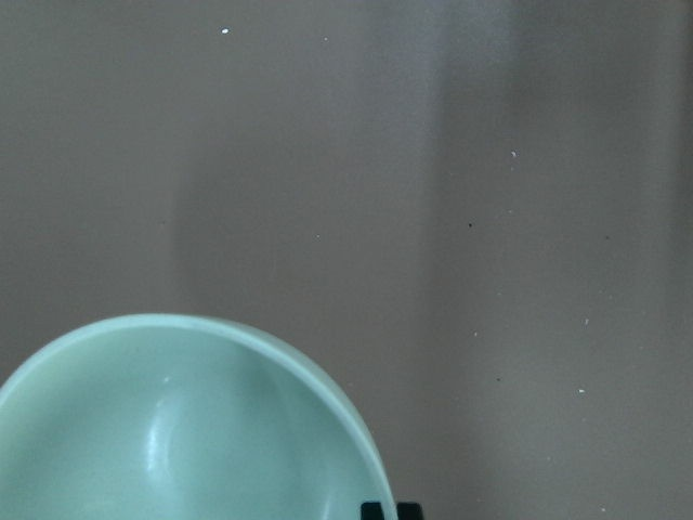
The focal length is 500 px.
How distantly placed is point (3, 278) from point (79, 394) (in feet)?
0.652

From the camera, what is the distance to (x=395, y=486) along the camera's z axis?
28.5 centimetres

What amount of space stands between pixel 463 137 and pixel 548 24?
0.072m

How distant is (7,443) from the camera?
176mm

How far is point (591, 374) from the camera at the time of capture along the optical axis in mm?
265

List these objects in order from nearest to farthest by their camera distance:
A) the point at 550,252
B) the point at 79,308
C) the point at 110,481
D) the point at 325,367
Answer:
the point at 110,481
the point at 550,252
the point at 325,367
the point at 79,308

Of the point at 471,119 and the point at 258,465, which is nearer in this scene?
the point at 258,465

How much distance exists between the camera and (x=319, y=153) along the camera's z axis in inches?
11.37

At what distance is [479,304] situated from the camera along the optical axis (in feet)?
0.901

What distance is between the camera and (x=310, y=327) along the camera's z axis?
293mm

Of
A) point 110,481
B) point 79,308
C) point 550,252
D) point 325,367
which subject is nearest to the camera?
point 110,481

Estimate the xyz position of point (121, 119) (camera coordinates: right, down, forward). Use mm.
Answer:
(-141, -87, 312)

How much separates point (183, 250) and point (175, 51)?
0.398 ft

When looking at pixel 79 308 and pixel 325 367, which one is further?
pixel 79 308

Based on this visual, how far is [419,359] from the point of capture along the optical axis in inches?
11.07

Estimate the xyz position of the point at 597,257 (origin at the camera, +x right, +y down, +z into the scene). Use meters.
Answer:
(0.131, -0.001, 0.262)

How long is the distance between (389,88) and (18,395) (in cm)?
22.6

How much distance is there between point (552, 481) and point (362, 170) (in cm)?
19.9

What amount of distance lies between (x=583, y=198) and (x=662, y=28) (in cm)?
9.3

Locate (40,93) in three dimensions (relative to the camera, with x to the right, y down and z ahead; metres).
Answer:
(-0.199, -0.107, 0.323)

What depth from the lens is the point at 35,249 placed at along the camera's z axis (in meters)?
0.327

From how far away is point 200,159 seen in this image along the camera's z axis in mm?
303
